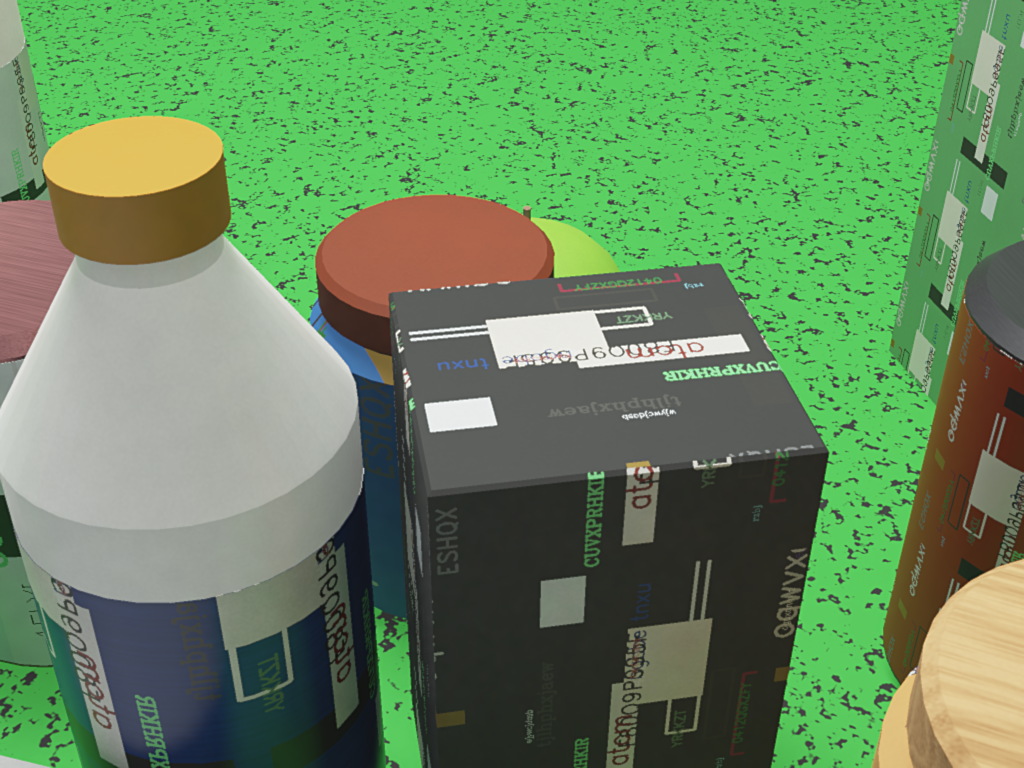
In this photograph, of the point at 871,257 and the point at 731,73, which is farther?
the point at 731,73

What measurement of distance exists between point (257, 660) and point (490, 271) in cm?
12.1

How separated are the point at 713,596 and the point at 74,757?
0.605 ft

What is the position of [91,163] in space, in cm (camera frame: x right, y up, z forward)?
(-7.1, 3.7, 23.0)

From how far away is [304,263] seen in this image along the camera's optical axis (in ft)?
1.80

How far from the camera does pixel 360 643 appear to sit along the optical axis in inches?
11.36

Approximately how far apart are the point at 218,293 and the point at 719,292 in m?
0.11

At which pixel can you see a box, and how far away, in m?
[599, 521], 0.247 m

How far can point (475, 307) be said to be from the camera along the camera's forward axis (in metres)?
0.28

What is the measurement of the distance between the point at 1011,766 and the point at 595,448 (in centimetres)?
9.6

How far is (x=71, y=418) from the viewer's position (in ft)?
0.78

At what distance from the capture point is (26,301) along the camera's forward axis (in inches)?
12.77

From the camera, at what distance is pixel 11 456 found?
0.25 metres

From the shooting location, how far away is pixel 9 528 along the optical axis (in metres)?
0.34

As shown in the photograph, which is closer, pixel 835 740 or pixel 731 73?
pixel 835 740

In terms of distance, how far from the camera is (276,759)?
28.1cm

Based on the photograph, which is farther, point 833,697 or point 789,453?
point 833,697

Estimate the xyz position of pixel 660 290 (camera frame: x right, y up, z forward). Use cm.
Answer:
(3.2, 2.0, 29.0)
